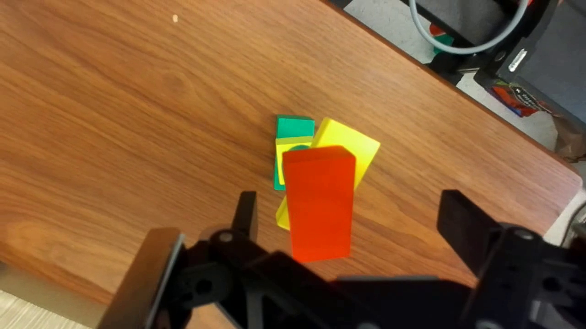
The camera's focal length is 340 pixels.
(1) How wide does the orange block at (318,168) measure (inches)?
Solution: 1.1 in
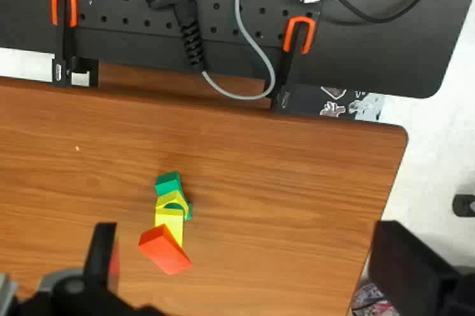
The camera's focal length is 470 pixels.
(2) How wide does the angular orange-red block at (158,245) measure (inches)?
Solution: 1.3 in
